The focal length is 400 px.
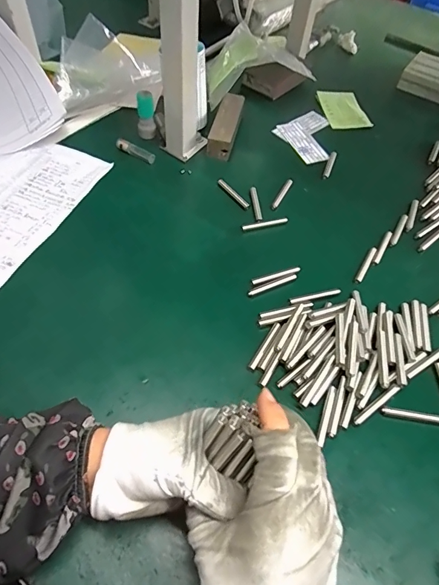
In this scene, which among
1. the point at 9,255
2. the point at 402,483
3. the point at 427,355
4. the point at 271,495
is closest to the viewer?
the point at 271,495

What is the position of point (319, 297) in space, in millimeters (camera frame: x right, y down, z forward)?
(106, 5, 427)

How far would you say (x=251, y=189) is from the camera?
1.714ft

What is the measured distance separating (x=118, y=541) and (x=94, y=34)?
1.980 feet

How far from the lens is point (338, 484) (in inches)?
12.57

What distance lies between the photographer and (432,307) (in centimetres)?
43.1

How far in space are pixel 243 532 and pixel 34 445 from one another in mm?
140

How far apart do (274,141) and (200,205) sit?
18.4cm

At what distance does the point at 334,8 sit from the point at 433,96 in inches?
16.99

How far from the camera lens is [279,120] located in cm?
64.8

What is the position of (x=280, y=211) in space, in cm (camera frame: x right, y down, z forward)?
(7.6, -10.1, 50.5)

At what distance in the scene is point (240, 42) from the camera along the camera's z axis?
24.53 inches

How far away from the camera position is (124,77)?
610mm

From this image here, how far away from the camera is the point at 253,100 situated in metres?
0.667

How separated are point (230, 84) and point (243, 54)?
0.046m

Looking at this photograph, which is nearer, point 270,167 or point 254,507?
point 254,507

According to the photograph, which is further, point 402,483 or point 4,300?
point 4,300

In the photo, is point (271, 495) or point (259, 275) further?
point (259, 275)

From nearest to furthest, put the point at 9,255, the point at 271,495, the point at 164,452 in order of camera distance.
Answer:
the point at 271,495 < the point at 164,452 < the point at 9,255

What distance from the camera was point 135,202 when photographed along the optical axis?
500 millimetres

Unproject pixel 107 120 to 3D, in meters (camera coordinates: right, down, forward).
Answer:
(-0.166, -0.257, 0.603)

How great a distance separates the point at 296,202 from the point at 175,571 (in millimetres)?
409

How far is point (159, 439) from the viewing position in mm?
261
